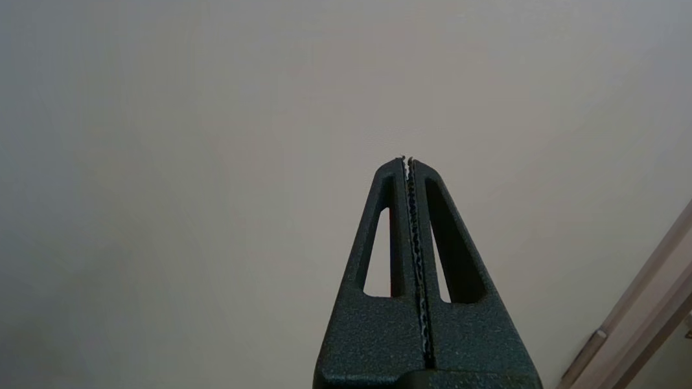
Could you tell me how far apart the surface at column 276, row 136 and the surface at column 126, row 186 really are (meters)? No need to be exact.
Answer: I'd say 0.20m.
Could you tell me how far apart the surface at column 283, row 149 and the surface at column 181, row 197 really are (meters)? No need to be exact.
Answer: I'd say 0.15m.
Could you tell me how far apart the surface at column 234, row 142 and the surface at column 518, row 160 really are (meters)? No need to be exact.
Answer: I'd say 0.32m.
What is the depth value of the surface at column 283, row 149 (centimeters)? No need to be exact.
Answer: Its depth is about 47cm.
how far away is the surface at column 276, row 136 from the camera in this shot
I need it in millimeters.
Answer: The depth is 458mm.
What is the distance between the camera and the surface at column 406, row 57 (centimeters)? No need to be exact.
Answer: I'd estimate 40cm.
